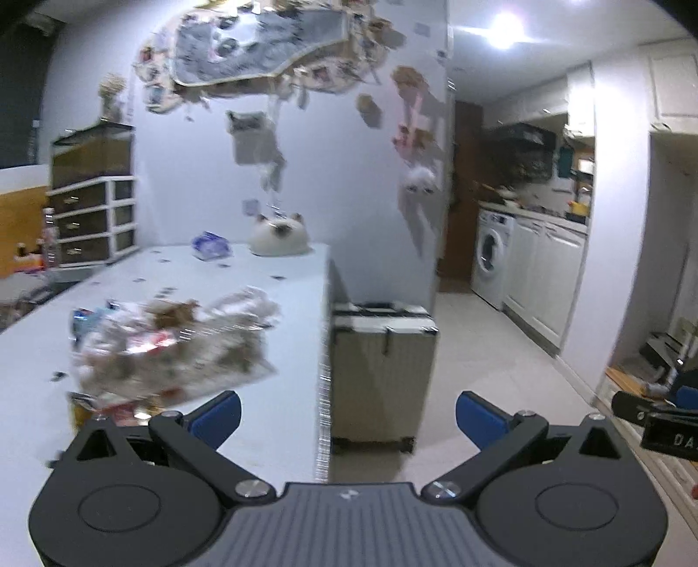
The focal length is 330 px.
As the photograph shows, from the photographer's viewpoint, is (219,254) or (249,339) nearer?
(249,339)

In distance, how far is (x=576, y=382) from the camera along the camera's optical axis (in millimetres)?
1575

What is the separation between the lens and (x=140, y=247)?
1.072m

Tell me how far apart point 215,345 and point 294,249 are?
2.072ft

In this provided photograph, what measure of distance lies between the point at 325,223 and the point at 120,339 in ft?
2.833

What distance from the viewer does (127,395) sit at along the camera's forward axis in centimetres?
28.4

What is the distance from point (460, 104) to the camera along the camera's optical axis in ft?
8.848

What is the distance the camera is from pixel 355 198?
1063mm

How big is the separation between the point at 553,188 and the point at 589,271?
4.350ft

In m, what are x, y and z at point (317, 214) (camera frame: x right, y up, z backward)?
(-0.108, 0.360, -1.078)

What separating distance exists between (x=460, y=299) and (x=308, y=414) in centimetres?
284.4

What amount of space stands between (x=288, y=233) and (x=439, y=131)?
0.643 m

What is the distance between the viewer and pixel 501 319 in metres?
2.542

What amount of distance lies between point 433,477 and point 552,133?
289.9 cm

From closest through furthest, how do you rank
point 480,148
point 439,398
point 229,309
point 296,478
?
point 296,478, point 229,309, point 439,398, point 480,148

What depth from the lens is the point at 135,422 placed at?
23.9cm

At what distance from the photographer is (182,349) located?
0.313 meters

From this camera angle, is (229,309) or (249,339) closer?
(249,339)

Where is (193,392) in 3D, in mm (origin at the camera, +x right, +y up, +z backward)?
(-173, -81, -328)

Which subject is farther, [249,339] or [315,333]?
[315,333]

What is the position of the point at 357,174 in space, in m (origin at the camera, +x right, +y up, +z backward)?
(0.031, 0.491, -1.030)

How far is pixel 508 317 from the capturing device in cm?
257.1

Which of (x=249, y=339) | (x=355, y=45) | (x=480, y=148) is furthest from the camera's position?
(x=480, y=148)
